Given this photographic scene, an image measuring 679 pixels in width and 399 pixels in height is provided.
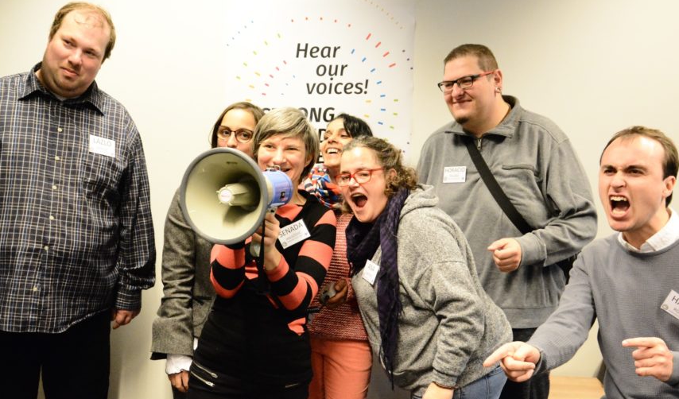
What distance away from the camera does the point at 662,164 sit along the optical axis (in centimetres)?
176

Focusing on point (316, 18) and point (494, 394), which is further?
point (316, 18)

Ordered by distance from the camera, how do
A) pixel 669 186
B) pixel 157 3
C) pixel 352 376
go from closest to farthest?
pixel 669 186 < pixel 352 376 < pixel 157 3

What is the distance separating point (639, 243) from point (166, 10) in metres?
2.28

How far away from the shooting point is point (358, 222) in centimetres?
223

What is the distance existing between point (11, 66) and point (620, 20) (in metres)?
2.94

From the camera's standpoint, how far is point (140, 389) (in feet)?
9.58

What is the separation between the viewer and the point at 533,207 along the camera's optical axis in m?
2.41

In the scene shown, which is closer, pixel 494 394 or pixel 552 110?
pixel 494 394

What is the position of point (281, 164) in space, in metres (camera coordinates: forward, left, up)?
(2.00, 0.19, 0.12)

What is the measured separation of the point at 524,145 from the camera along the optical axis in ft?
8.02

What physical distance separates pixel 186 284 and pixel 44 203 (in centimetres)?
60

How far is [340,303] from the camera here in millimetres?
2254

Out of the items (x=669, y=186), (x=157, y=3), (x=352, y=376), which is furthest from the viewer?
(x=157, y=3)

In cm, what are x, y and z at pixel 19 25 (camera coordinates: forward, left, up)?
(282, 154, 84)

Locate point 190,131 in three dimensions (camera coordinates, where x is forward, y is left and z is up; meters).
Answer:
(2.91, 0.73, 0.33)

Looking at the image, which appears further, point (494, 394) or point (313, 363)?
point (313, 363)

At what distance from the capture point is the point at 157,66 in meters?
2.87

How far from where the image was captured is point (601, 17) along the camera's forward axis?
9.57 ft

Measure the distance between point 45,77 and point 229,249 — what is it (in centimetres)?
106

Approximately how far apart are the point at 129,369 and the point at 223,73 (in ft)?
5.05

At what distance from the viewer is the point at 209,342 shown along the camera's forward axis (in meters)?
1.90

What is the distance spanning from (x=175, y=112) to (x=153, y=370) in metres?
1.29
